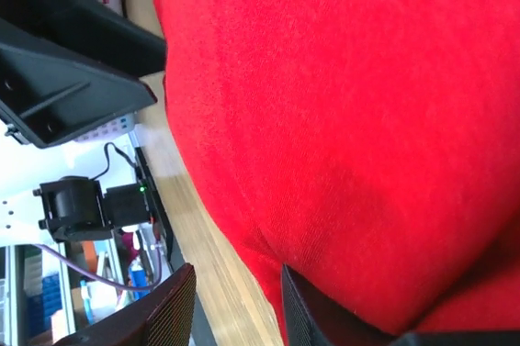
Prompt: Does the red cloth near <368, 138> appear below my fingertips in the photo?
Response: No.

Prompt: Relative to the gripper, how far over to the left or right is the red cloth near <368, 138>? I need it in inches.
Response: 1.4 in to the right, more or less.

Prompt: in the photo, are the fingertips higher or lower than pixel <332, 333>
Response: The fingertips are higher in the photo.

